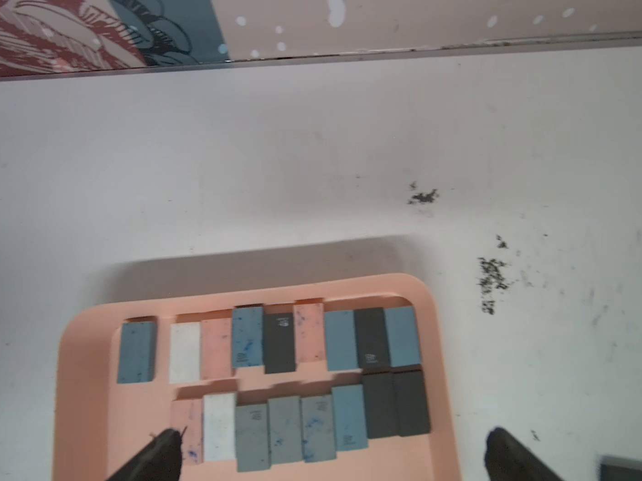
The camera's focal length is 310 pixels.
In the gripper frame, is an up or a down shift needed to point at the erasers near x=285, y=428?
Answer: You'd move down.
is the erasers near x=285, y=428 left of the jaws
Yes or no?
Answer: Yes
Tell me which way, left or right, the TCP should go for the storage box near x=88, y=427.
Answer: Left, that's it.
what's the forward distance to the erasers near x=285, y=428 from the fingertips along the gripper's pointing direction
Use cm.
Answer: It's 9.7 cm.
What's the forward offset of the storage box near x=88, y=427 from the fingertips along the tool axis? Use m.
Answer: Approx. 0.089 m.
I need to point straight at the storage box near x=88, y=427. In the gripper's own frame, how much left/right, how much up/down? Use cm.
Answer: Move 18.1 cm left and 10.7 cm down.
